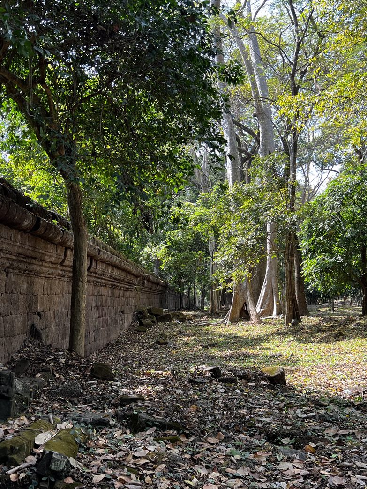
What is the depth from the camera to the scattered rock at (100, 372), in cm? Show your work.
Opposite edges: (89, 374), (114, 374)
Real span across the line of sight: about 32.0 cm
Span in the image = 114 - 89 = 25 px
Focal length: about 450 px
Distance from the camera = focal length * real span / span in the image = 450 * 32.0 / 25 = 576.0 cm
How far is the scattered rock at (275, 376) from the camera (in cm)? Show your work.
Opposite edges: (261, 371), (284, 371)
Real span across the line of sight: about 33.0 cm
Span in the image = 284 - 261 = 23 px
Distance from the camera = focal length * real span / span in the image = 450 * 33.0 / 23 = 645.7 cm
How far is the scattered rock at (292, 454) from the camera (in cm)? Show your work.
Opposite edges: (278, 451), (307, 456)
Real span across the line of sight: about 24.9 cm
Span in the image = sqrt((307 - 278)^2 + (456 - 451)^2) = 29 px
Distance from the camera = focal length * real span / span in the image = 450 * 24.9 / 29 = 386.4 cm
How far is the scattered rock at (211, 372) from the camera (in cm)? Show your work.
Opposite edges: (198, 370), (221, 370)
Real span across the line of sight: about 35.2 cm
Span in the image = 221 - 198 = 23 px
Distance from the camera = focal length * real span / span in the image = 450 * 35.2 / 23 = 688.7 cm
